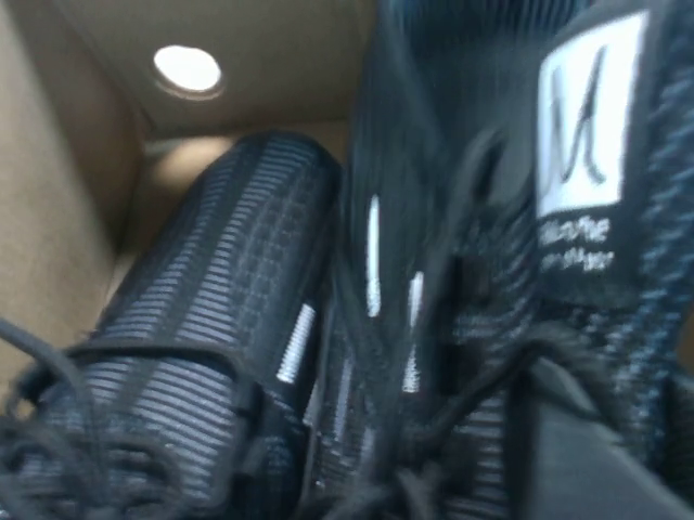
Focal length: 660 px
the point at x=128, y=140 distance from viewpoint: 270 millimetres
the point at x=138, y=225 distance from viewpoint: 271 millimetres
the point at x=130, y=359 distance from viewpoint: 158 millimetres
the point at x=36, y=259 distance from viewpoint: 223 millimetres
the point at x=209, y=381 distance from viewpoint: 153 millimetres
